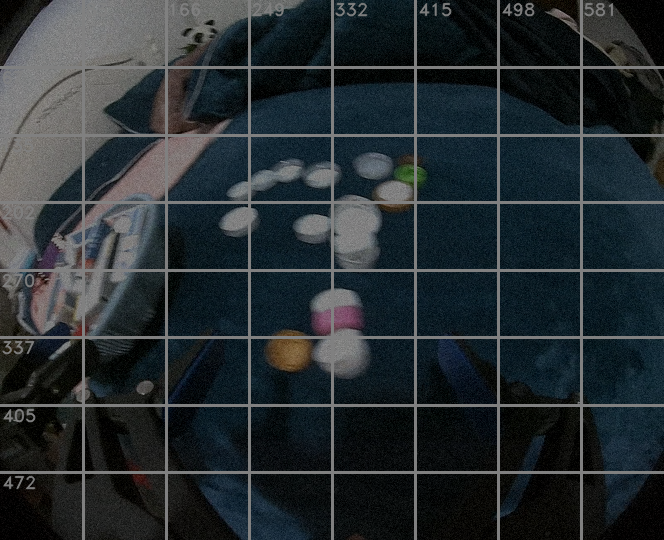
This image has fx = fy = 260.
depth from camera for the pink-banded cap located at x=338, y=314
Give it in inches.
Depth: 6.5 in.
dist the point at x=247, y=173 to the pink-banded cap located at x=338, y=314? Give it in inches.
That's roughly 11.7 in.
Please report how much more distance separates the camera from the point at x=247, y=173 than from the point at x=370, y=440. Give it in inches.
I'd say 9.3 in.
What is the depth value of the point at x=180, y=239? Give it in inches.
That's 12.2 in.
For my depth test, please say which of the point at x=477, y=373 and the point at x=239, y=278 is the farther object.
The point at x=239, y=278, it's more distant.
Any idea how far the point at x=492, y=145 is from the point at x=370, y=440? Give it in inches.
About 14.5 in.
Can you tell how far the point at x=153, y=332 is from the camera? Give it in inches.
The point at x=153, y=332 sits about 8.8 in away.
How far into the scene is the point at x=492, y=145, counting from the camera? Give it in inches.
I'd estimate 10.7 in.
